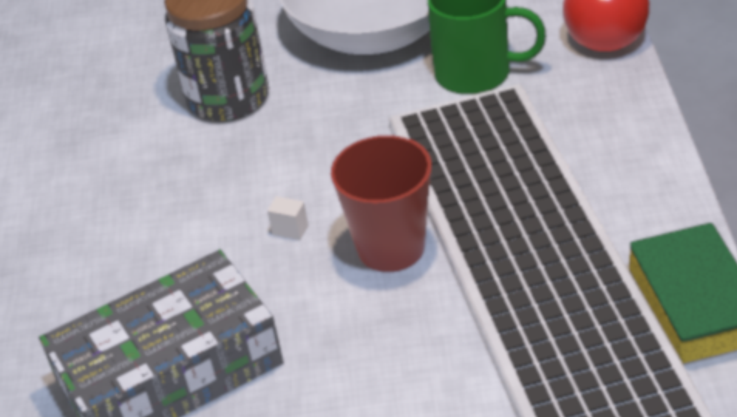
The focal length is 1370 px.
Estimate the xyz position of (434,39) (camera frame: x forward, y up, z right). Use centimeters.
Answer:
(129.1, 15.9, 6.2)

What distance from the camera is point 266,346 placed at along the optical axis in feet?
3.50

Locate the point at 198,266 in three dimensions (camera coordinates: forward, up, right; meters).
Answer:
(1.100, -0.047, -0.137)

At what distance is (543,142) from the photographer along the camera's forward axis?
1.23 m

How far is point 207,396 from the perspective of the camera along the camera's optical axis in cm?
106.4

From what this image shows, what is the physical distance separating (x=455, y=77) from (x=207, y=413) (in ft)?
1.39

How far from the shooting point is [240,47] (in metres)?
1.27

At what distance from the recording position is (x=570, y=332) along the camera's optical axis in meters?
1.06

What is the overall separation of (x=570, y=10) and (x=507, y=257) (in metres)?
0.30

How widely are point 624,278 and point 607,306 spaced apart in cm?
3.6

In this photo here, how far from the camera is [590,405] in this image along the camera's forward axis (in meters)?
1.01

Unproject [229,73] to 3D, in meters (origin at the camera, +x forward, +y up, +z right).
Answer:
(1.280, 0.126, -0.130)

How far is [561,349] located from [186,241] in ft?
1.16

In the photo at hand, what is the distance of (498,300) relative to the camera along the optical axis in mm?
1094

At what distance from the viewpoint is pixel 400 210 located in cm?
109.3

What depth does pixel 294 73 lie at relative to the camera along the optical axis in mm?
1368

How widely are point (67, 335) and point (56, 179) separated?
0.875ft
